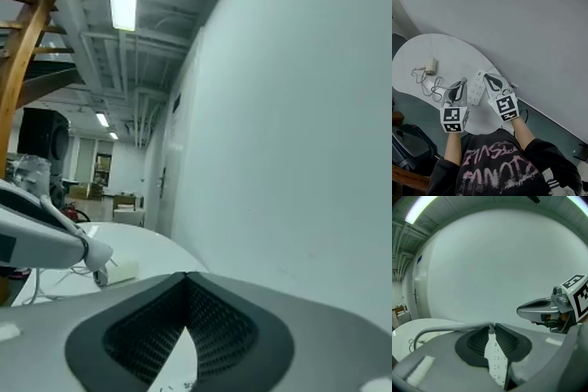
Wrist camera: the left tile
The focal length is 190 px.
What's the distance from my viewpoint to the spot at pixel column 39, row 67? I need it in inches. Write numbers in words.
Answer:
Seventy-seven inches
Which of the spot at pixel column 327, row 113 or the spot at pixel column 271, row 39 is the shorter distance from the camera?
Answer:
The spot at pixel column 327, row 113
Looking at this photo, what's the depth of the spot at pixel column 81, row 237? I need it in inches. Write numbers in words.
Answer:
Five inches
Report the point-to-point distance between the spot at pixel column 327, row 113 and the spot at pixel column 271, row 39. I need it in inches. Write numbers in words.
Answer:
Twelve inches
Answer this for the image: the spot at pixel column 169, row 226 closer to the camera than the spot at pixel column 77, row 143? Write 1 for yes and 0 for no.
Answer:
1
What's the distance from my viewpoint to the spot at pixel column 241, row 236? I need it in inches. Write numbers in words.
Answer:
Nineteen inches
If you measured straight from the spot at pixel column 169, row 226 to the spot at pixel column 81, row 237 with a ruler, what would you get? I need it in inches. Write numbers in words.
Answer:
Forty-seven inches
